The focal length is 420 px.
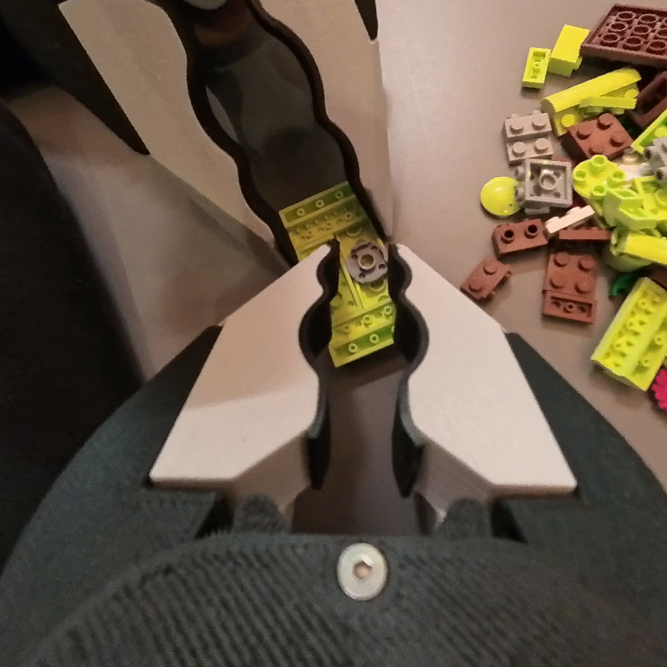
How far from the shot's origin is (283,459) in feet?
0.23

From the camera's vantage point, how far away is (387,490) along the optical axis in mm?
144

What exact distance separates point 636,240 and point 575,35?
0.294 ft

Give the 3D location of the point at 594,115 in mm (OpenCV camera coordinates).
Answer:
(98, -81, 138)

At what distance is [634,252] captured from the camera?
0.385ft

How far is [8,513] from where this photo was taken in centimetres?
13.2

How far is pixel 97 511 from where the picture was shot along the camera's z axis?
0.07 metres

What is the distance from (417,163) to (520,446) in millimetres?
124

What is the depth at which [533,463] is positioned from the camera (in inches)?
2.63

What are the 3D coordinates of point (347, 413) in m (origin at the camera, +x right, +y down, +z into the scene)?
(0.006, 0.027, 0.151)

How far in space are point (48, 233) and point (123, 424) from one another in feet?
0.43

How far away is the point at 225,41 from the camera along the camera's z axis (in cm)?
15.6

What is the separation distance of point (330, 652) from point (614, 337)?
0.12 m

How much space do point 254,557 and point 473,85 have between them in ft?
0.58

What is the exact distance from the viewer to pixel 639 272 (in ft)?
0.42

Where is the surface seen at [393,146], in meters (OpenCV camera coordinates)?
(0.026, -0.077, 0.161)

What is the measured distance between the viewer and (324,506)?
0.15 metres
